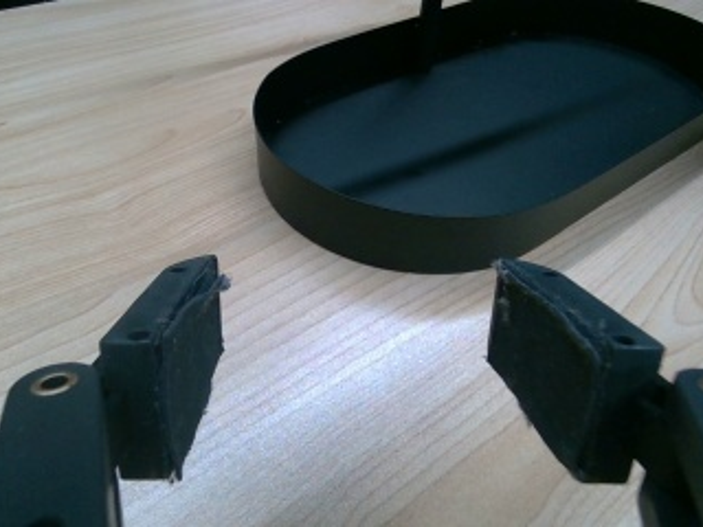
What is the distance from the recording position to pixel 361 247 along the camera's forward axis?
18.6cm

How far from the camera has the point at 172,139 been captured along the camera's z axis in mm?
243

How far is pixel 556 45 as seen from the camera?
347mm

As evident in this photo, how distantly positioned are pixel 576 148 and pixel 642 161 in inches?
1.57

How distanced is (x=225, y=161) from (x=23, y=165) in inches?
3.89

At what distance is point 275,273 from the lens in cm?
18.6

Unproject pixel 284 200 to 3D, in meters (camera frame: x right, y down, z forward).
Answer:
(-0.028, -0.026, 0.197)

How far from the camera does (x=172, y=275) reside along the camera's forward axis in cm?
8.9

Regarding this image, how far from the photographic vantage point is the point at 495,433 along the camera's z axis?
0.490 feet

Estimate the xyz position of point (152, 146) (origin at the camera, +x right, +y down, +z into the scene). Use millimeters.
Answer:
(-103, -61, 238)

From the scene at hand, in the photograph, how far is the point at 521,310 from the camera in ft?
0.30

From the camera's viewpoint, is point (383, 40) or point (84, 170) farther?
point (383, 40)

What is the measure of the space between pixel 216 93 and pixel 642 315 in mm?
242

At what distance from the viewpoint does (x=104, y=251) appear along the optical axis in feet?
0.61

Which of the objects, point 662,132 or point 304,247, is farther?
point 662,132

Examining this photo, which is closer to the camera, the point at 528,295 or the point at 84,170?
the point at 528,295

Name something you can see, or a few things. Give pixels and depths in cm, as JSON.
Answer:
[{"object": "tray wall", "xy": [396, 225], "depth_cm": 17.5}]

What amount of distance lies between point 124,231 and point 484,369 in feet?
0.50
